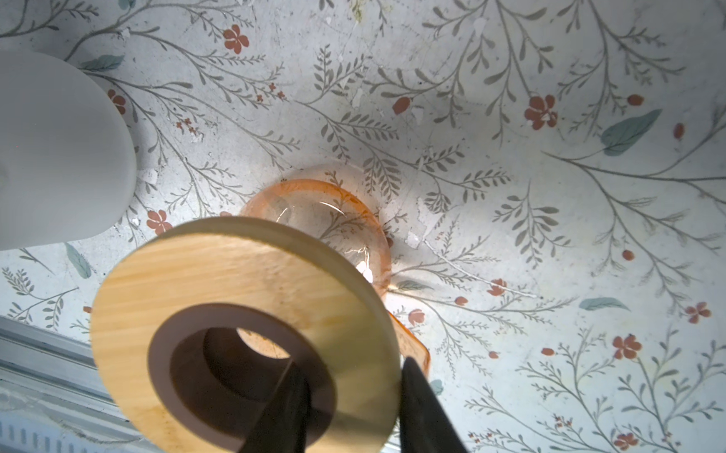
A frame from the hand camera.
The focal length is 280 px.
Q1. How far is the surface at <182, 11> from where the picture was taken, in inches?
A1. About 6.0 in

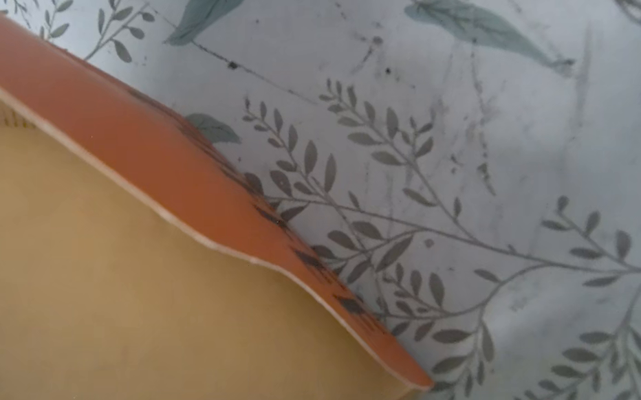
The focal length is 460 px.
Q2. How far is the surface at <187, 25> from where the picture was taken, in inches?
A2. About 6.0 in

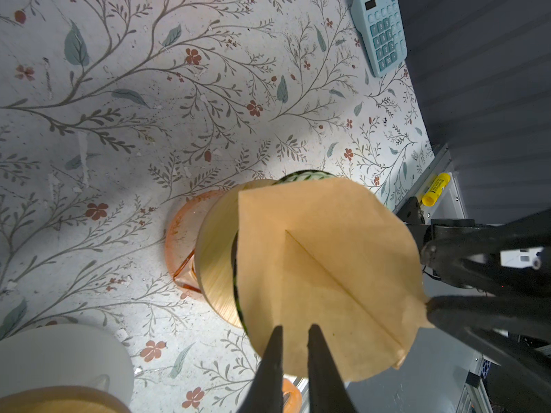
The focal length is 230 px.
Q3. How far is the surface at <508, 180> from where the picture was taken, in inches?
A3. About 18.7 in

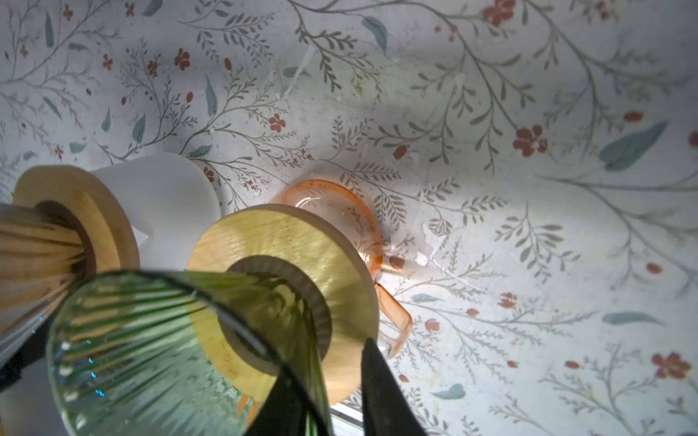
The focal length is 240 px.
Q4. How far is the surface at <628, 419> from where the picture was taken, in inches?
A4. About 6.7 in

